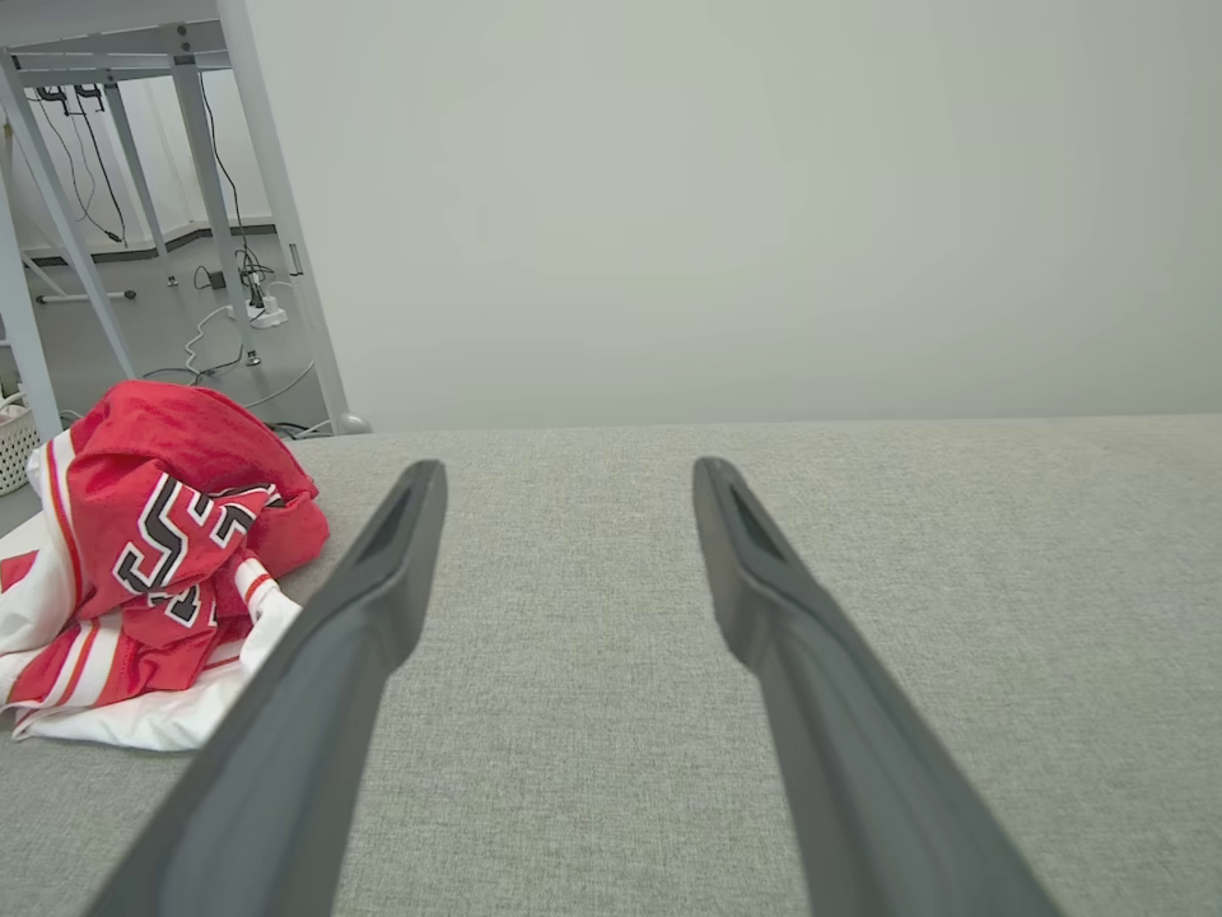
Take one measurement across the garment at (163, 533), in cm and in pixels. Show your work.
True size ~ 16.8 cm
Endpoints: (51, 734), (236, 406)
Apparent size = sqrt((236 - 51)**2 + (734 - 406)**2) = 377 px
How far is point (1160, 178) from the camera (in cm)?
53.9
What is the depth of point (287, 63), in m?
0.57
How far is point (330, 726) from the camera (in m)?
0.07
